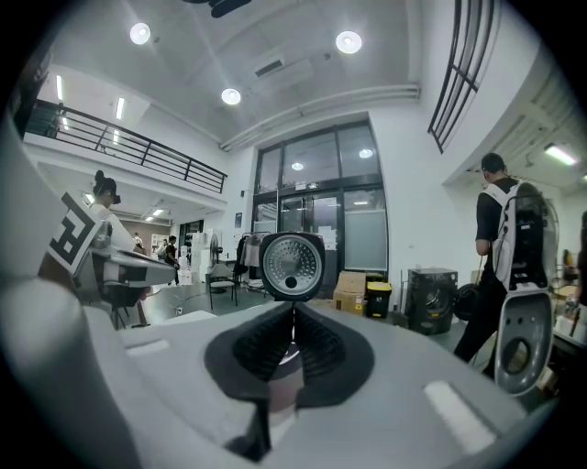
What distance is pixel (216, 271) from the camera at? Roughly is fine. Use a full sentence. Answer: The range from the camera to pixel (216, 271) is 250 centimeters.
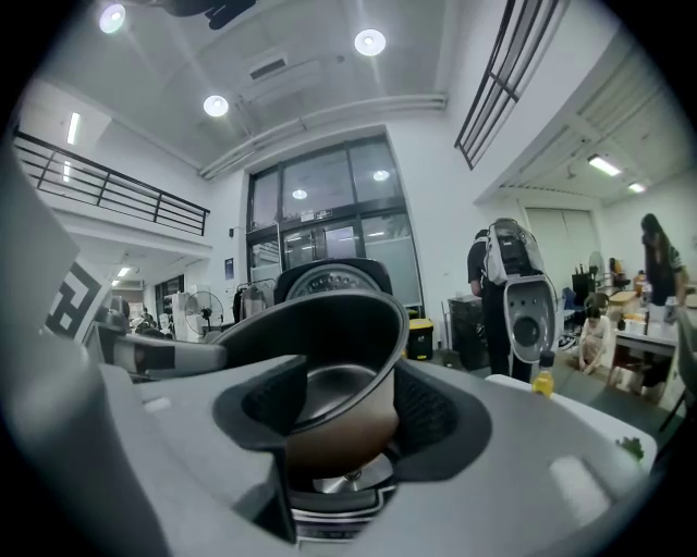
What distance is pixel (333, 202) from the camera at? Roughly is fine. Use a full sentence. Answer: The range from the camera to pixel (333, 202) is 312 centimeters.
